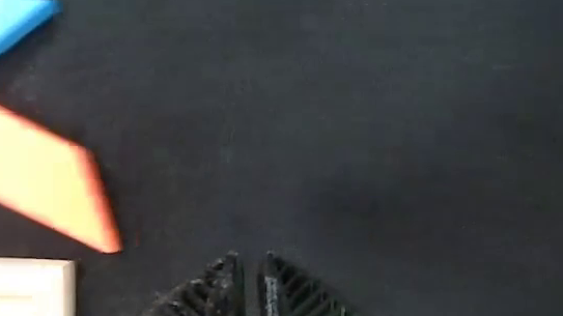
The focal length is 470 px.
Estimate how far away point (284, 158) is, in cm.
16.1
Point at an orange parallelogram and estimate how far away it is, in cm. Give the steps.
Pixel: (11, 161)
Edge pixels: (15, 209), (53, 135)
Size in pixels = √((53 − 15)² + (209 − 135)²) = 83 px
Physical size ≈ 2.7 cm
Depth = focal length × physical size ÷ size in pixels = 470 × 2.7 ÷ 83 = 15.3 cm
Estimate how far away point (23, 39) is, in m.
0.154
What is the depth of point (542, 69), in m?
0.162
